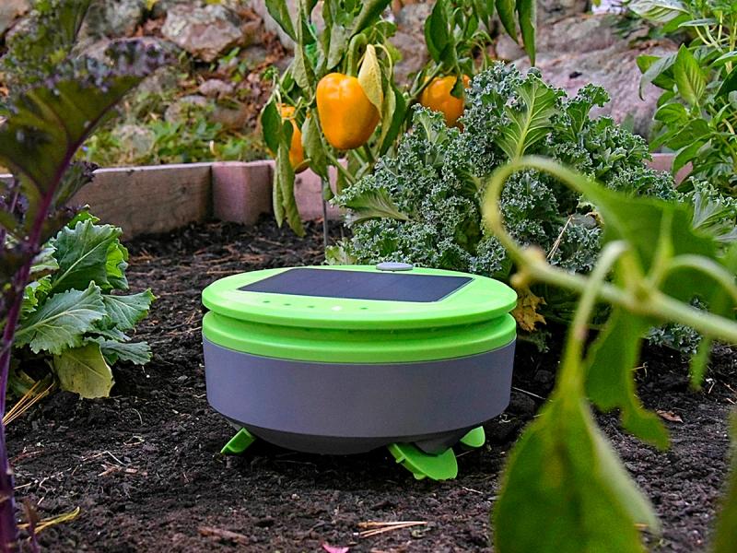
Q1. In terms of distance to the camera, which is greater: the leafy plant at x=533, y=202 or the large green leaf at x=287, y=189?
A1. The large green leaf

Q2. how long the black solar panel in real life
I need it in cm.
A2. 16.2 cm

Q3. Length of the large green leaf at x=287, y=189 (longest side), in cm?
A3. 11.2 cm

Q4. how big is the robot's green lid lengthwise
I need it in cm.
A4. 20.9 cm

